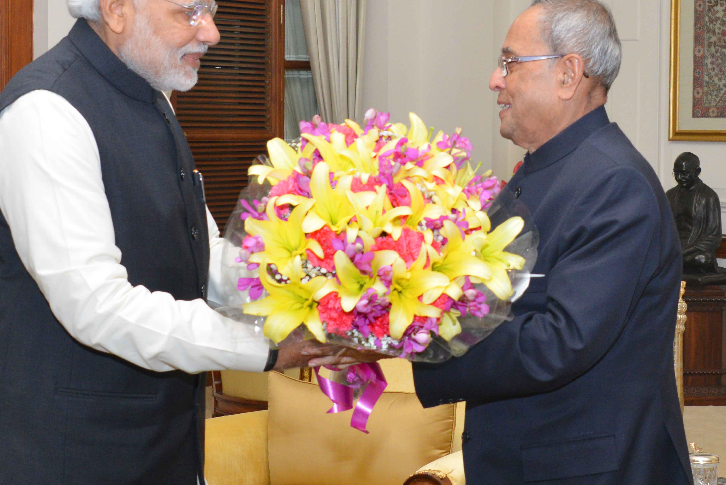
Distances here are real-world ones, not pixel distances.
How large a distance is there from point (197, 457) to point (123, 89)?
666mm

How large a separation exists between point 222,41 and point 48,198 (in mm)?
5310

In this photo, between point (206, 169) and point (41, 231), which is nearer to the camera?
point (41, 231)

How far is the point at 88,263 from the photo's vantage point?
5.97 ft

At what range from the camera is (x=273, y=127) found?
292 inches

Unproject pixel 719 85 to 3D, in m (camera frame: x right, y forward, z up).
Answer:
(2.36, 7.96, 1.04)

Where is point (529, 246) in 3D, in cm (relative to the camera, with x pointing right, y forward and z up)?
(25, 179, -1)

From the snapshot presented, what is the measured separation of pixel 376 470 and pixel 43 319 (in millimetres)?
1754

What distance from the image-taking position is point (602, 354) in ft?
6.33

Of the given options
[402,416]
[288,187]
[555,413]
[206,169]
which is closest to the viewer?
[288,187]

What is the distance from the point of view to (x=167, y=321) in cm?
185

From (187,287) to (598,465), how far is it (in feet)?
2.48

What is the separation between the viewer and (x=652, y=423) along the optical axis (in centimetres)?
199

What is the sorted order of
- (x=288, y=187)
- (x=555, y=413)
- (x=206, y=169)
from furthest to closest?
(x=206, y=169) → (x=555, y=413) → (x=288, y=187)

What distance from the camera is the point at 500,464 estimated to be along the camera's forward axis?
1997 mm

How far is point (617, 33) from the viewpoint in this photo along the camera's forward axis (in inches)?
89.0

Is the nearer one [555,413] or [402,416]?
[555,413]

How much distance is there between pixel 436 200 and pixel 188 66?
68cm

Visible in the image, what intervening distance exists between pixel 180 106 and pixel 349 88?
1196 millimetres

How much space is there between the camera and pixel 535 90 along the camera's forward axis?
2133mm

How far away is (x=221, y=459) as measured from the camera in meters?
3.60

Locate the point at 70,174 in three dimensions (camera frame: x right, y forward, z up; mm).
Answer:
(-456, 1836, 107)

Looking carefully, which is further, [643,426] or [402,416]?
[402,416]
